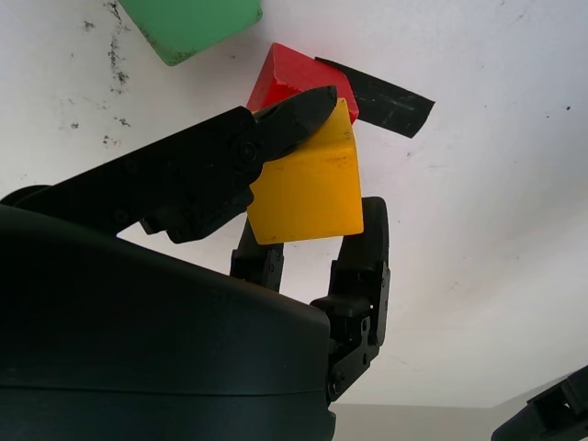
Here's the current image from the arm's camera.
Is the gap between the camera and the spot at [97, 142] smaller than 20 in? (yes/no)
Yes.

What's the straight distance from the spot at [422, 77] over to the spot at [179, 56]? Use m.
0.145 m.

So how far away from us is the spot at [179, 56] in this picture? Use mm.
149 mm.

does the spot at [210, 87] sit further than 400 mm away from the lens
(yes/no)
No.

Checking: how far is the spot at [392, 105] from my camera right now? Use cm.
23.3 cm.

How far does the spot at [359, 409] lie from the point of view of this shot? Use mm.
718 mm.

